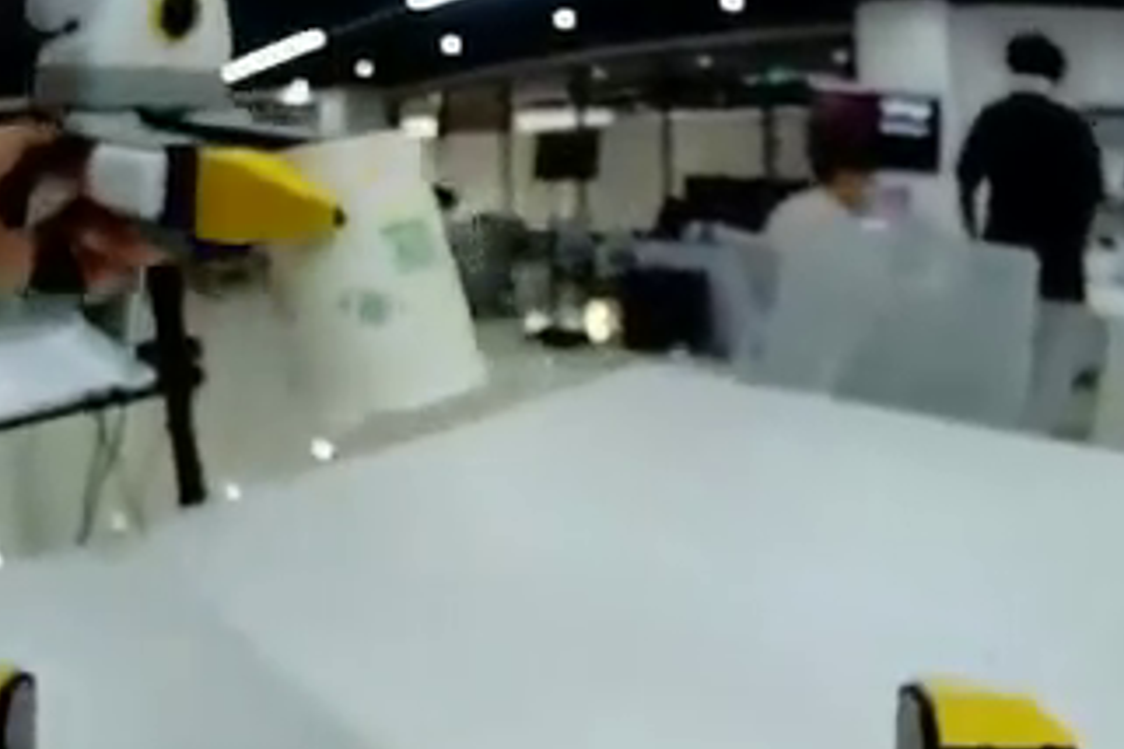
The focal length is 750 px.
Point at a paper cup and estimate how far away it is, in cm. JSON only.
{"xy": [369, 299], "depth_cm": 22.1}
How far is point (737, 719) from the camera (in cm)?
39.8
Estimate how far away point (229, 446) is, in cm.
341.3
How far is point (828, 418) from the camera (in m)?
0.963
